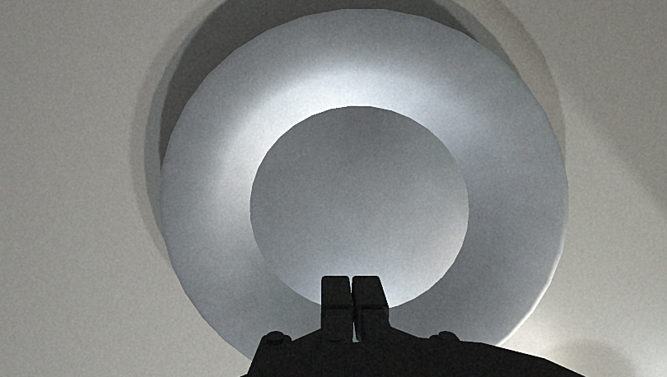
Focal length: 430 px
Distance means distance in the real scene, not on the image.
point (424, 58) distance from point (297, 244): 13.1 centimetres
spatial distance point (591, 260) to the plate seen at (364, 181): 14.6 centimetres
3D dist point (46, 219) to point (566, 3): 33.3 centimetres
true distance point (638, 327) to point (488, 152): 15.4 centimetres
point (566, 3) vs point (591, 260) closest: point (566, 3)
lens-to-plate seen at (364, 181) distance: 25.4 centimetres
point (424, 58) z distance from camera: 22.1 centimetres
